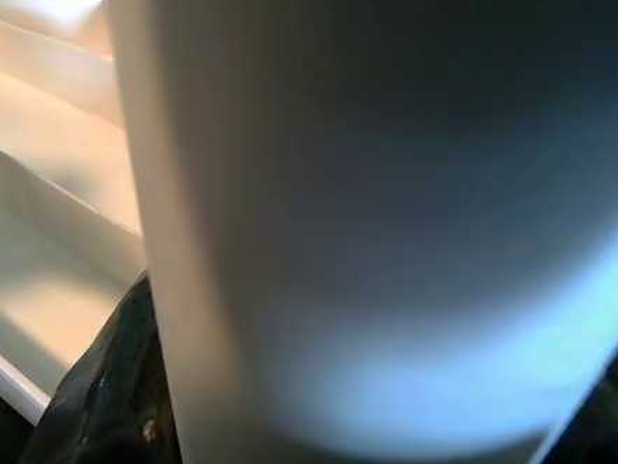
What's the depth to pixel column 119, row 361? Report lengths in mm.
about 65 mm
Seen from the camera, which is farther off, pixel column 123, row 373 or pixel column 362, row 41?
pixel column 123, row 373
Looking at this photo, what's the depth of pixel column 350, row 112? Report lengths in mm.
about 44 mm
